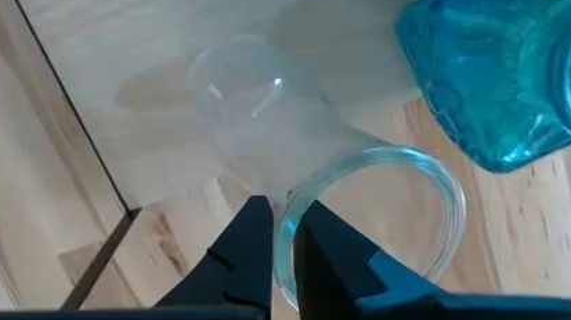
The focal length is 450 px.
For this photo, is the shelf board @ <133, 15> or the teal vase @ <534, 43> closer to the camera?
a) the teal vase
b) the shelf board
a) the teal vase
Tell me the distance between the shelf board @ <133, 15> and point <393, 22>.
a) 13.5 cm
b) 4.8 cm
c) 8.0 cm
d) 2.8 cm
a) 13.5 cm
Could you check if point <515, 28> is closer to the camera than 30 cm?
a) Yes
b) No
a) Yes
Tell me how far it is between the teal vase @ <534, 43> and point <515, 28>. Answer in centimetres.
0.8 cm.
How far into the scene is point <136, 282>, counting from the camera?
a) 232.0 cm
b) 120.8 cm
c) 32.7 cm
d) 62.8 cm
c) 32.7 cm
